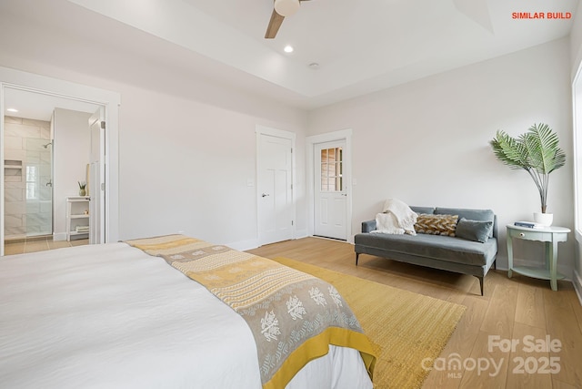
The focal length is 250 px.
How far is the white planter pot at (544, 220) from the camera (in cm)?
268.6
